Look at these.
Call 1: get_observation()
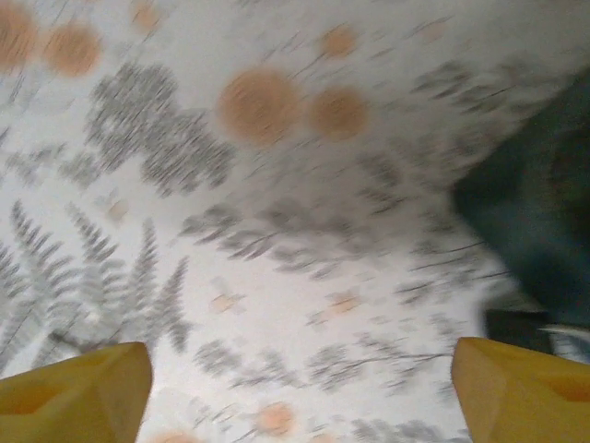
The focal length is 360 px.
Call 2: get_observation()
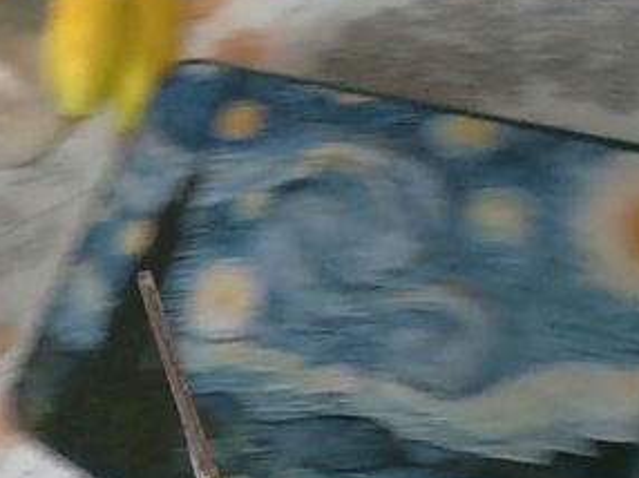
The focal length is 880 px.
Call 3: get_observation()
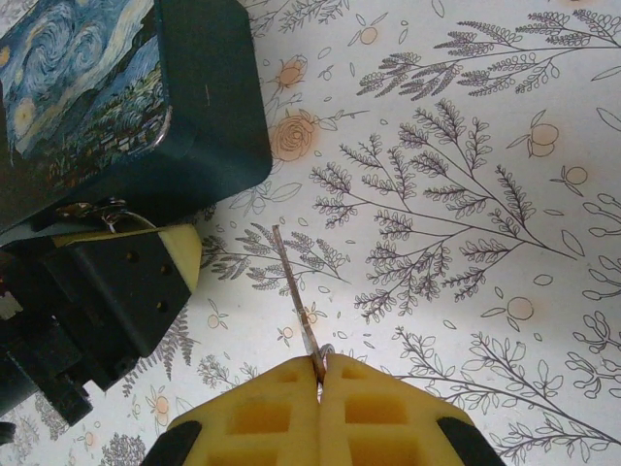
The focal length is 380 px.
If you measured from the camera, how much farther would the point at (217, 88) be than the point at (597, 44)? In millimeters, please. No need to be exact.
roughly 34 mm
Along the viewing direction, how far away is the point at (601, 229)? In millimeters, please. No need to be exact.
roughly 137 mm
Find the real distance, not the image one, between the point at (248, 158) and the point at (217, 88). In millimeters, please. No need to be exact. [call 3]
roughly 36 mm
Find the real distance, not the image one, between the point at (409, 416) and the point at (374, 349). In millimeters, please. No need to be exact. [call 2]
roughly 19 mm
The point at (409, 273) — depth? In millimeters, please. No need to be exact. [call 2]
roughly 217 mm
